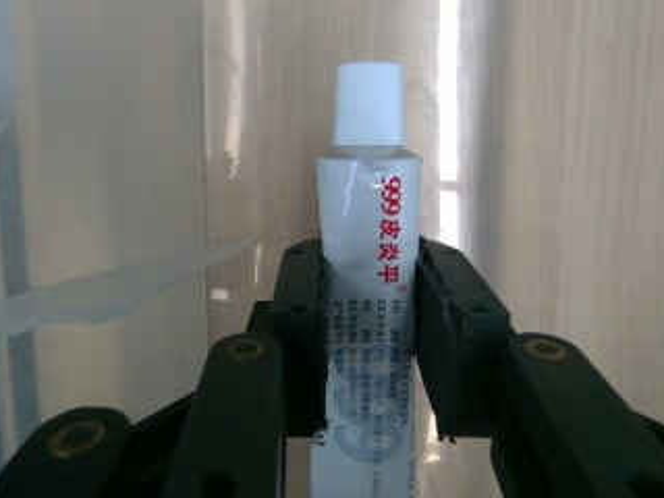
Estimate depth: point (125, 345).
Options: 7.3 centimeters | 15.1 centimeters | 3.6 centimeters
15.1 centimeters
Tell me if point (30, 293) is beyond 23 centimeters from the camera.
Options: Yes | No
No
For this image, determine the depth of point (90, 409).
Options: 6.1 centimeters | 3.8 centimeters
6.1 centimeters
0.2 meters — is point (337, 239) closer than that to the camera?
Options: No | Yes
Yes
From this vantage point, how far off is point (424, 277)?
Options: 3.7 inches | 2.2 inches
3.7 inches
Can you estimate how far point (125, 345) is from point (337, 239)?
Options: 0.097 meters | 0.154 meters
0.097 meters
